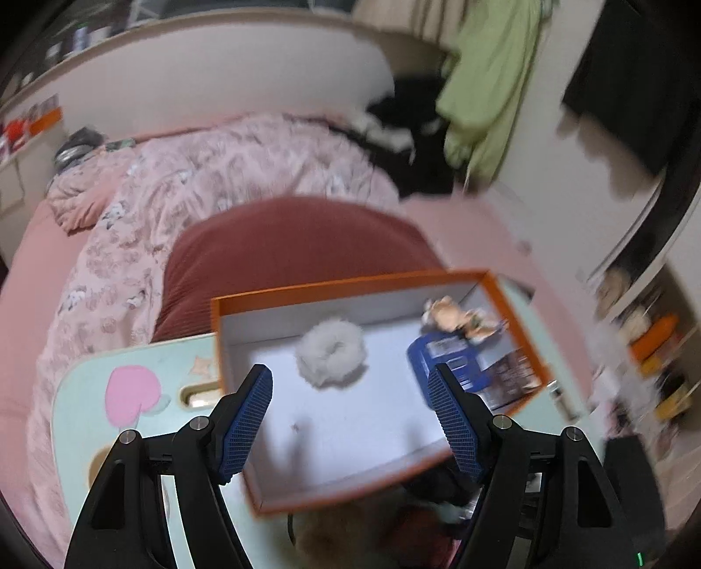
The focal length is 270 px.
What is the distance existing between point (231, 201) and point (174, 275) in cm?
25.4

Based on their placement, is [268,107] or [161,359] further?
[268,107]

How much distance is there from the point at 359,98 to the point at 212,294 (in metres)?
1.22

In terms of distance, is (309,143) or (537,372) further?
(309,143)

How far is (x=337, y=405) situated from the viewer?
7.73 inches

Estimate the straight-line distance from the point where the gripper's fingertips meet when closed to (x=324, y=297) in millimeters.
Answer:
72

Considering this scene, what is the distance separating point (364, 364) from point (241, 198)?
0.37 metres

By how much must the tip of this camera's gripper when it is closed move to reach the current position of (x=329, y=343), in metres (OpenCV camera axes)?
(-0.014, 0.000, 0.066)

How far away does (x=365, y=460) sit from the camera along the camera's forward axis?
176mm

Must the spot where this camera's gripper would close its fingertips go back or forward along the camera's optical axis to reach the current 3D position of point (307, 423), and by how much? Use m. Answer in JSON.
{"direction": "forward", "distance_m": 0.052}

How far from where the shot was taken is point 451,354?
0.735 ft

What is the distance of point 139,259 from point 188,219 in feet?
0.46

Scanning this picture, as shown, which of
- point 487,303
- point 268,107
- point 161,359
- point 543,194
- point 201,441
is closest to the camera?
point 201,441

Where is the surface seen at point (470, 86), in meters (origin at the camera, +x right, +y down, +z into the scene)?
(0.430, -0.742, 0.692)

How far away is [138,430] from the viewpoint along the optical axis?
0.14 meters

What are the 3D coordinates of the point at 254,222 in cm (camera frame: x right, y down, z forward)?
(-9.5, -7.3, 25.7)

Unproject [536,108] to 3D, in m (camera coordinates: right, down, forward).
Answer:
(0.666, -0.666, 0.627)

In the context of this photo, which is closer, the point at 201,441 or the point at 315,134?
the point at 201,441

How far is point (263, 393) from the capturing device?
0.326 ft

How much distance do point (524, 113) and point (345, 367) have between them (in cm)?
108.0

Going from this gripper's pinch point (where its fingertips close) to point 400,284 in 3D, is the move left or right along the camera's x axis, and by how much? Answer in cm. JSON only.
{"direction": "right", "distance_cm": 4.0}

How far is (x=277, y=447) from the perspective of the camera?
16.7 centimetres

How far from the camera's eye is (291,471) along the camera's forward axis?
0.16 metres

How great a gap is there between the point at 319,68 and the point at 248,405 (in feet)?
4.09

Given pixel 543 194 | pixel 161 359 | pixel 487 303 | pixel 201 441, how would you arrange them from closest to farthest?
1. pixel 201 441
2. pixel 161 359
3. pixel 487 303
4. pixel 543 194

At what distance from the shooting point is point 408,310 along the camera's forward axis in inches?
9.75

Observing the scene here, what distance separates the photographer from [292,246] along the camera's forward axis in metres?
0.25
